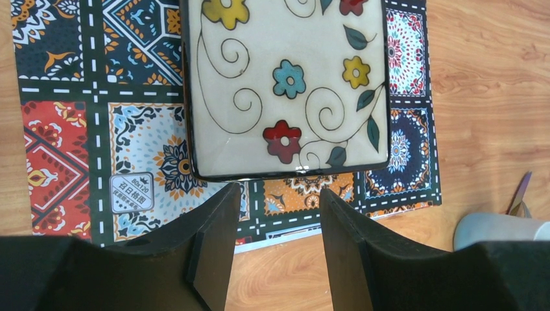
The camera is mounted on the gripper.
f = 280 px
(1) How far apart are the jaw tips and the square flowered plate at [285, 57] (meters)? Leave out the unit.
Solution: 0.16
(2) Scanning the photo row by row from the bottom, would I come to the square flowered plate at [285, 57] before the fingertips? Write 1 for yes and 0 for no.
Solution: 0
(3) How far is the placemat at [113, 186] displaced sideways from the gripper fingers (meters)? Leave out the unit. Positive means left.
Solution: +0.12
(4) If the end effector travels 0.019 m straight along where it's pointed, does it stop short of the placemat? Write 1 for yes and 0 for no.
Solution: 1
